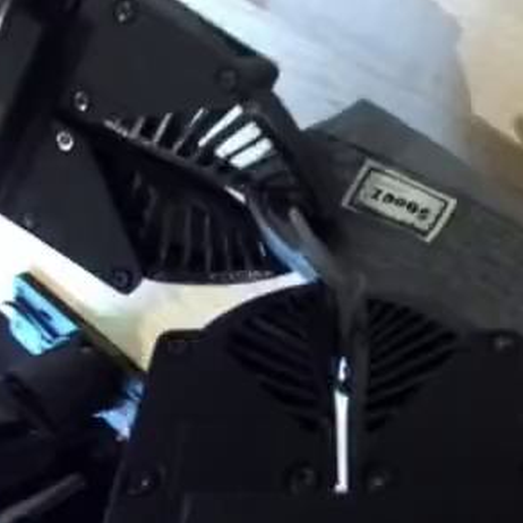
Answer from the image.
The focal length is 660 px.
Question: Give your best guess for how wide the small white label is. [cm]
Answer: roughly 1.7 centimetres

Question: Need the small white label's length. [cm]
Answer: It comes to about 3.5 centimetres.

